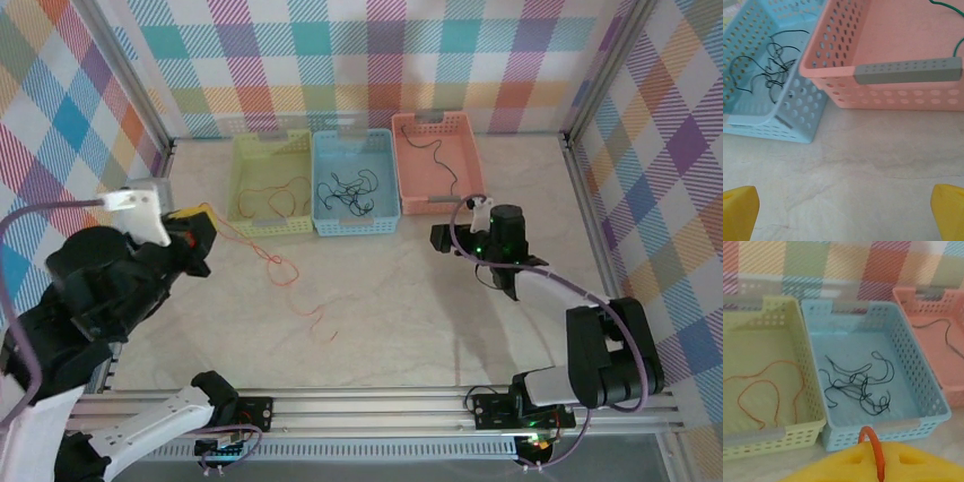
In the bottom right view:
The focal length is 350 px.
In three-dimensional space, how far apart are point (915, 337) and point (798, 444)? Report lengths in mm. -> 299 mm
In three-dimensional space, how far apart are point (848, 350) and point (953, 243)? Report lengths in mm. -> 342 mm
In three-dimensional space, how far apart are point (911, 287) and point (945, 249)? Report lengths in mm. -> 120 mm
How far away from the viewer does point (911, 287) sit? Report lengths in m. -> 0.833 m, roughly.
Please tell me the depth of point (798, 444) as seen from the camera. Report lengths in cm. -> The depth is 56.5 cm.
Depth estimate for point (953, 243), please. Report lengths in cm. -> I'd say 75.9 cm.
